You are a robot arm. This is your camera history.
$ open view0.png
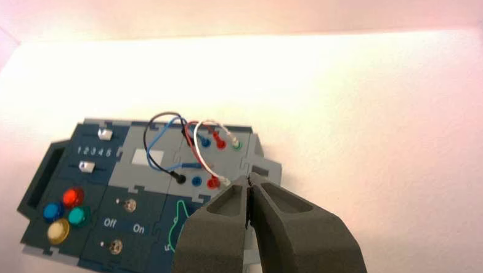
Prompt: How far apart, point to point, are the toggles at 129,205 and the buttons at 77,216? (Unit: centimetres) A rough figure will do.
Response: 8

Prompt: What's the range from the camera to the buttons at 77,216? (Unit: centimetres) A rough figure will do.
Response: 36

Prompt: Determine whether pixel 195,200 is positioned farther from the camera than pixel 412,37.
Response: Nope.

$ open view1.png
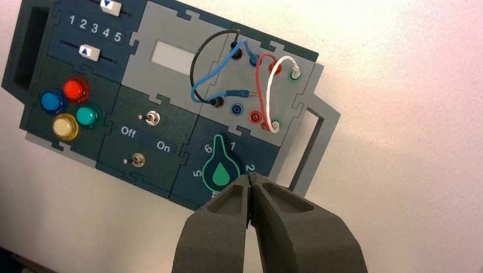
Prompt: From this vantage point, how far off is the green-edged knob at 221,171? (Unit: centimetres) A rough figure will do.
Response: 29

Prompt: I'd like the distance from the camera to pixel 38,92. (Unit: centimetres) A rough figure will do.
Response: 31

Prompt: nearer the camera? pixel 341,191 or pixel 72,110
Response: pixel 72,110

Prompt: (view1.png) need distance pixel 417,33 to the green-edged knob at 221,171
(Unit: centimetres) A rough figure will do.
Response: 32

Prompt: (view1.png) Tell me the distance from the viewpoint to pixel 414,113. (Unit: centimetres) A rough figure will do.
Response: 37

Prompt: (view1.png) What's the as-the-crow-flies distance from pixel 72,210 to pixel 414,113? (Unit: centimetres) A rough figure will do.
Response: 55

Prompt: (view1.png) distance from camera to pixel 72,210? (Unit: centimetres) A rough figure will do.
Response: 43

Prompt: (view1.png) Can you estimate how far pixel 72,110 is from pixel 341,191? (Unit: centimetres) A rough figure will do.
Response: 38

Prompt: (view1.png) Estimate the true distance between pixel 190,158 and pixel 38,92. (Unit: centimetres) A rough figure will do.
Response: 21

